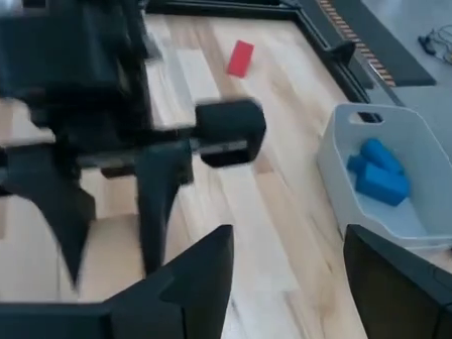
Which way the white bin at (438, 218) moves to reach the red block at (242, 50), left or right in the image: left.
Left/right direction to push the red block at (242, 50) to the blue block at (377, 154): right.
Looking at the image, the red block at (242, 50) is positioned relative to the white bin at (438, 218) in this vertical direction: up.
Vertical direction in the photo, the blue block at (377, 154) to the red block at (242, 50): up.
